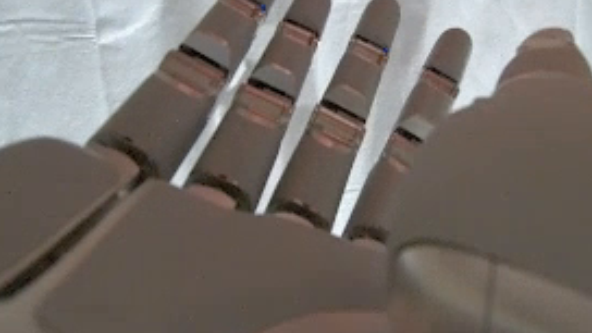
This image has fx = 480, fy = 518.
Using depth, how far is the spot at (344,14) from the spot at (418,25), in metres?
That's roughly 0.102 metres.
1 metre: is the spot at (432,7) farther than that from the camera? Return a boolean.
False
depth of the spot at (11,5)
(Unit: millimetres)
422 millimetres.
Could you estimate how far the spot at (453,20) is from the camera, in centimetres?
It's roughly 63.1 centimetres from the lens.
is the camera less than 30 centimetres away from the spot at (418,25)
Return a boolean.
False
